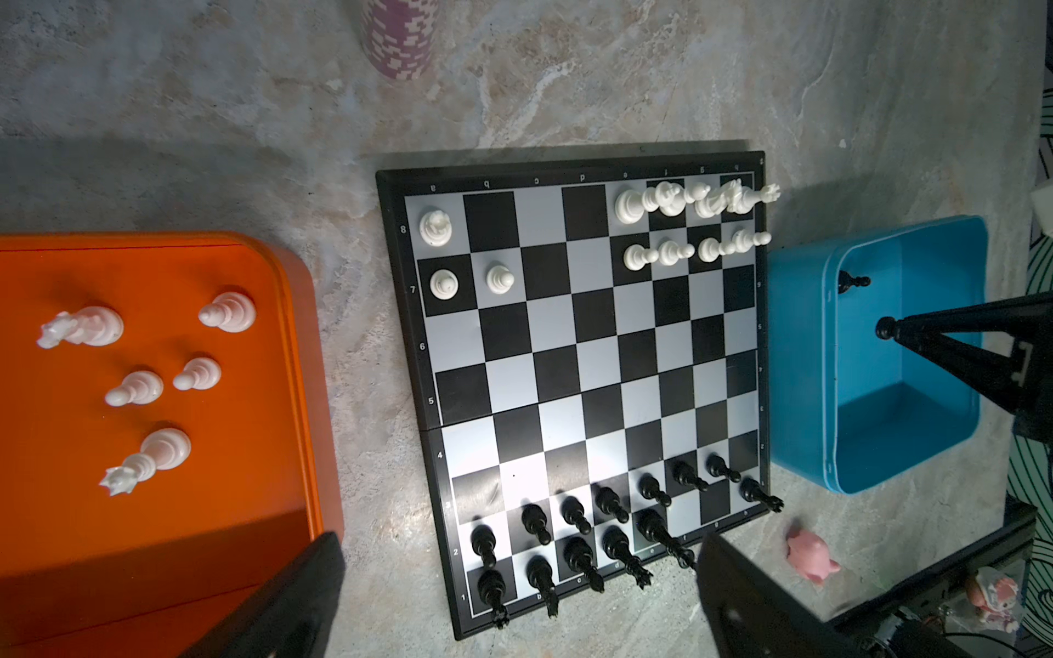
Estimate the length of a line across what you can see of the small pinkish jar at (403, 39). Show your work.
Physical span ~ 3.3 cm
Opposite edges: (366, 39), (431, 40)
Apparent span = sqrt((431 - 366)**2 + (40 - 39)**2) = 65 px
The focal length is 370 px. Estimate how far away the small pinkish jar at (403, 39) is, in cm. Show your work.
Distance from the camera = focal length * physical span / apparent span = 370 * 3.3 / 65 = 18.8 cm
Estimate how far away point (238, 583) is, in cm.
21.4
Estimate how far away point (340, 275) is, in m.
0.22
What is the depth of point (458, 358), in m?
0.23
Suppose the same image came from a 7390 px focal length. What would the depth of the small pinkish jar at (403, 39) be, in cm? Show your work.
Distance from the camera = focal length * physical span / apparent span = 7390 * 3.3 / 65 = 375.2 cm
